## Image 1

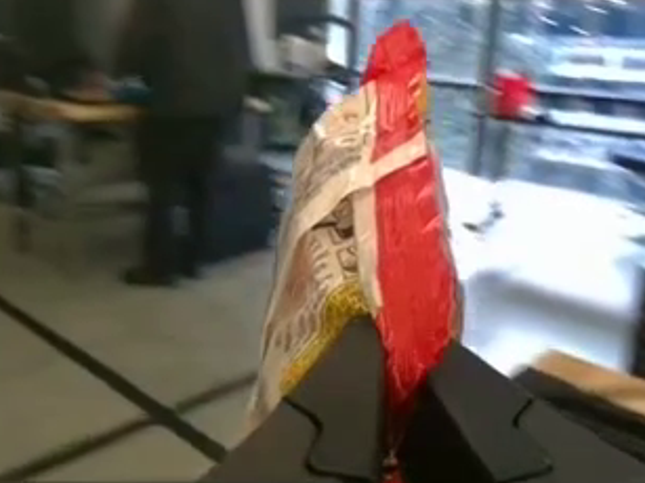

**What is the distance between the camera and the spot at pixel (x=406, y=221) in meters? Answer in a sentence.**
The spot at pixel (x=406, y=221) is at a depth of 0.10 metres.

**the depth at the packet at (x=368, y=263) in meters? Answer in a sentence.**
As far as I can tell, the packet at (x=368, y=263) is 0.10 metres from the camera.

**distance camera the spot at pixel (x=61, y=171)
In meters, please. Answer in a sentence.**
The distance from the camera to the spot at pixel (x=61, y=171) is 3.56 metres.

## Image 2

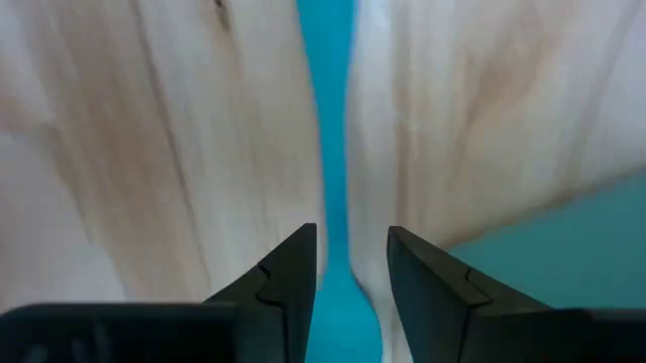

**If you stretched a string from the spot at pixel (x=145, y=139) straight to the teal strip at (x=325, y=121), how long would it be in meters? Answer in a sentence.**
Between the spot at pixel (x=145, y=139) and the teal strip at (x=325, y=121), the distance is 0.06 metres.

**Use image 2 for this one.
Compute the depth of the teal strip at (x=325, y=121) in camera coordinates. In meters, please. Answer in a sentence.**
The camera sees the teal strip at (x=325, y=121) at a depth of 0.11 metres.

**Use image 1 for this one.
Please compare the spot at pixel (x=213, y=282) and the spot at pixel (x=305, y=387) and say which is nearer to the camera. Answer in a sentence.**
Between the spot at pixel (x=213, y=282) and the spot at pixel (x=305, y=387), the lens is nearest to the spot at pixel (x=305, y=387).

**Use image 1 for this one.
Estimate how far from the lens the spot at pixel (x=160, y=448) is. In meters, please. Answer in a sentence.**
Measured from the camera, the spot at pixel (x=160, y=448) is 2.16 metres away.

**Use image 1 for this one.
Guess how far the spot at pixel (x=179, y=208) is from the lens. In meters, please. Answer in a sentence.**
The scene depth at the spot at pixel (x=179, y=208) is 3.73 metres.

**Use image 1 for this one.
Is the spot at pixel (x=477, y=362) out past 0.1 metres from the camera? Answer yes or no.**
No

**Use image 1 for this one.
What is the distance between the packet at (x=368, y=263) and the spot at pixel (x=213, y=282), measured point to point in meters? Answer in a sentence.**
Measured in 3D, the distance from the packet at (x=368, y=263) to the spot at pixel (x=213, y=282) is 3.57 metres.

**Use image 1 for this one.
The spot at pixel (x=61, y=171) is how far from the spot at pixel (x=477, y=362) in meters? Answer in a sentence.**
The vector from the spot at pixel (x=477, y=362) to the spot at pixel (x=61, y=171) has a length of 3.75 metres.

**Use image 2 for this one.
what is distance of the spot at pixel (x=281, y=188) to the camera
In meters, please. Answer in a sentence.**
The depth of the spot at pixel (x=281, y=188) is 0.12 metres.

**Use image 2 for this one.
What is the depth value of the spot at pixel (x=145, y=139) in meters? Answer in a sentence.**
The estimated depth of the spot at pixel (x=145, y=139) from the camera is 0.11 metres.

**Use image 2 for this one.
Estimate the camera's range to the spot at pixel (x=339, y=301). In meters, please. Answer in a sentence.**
The camera sees the spot at pixel (x=339, y=301) at a depth of 0.14 metres.

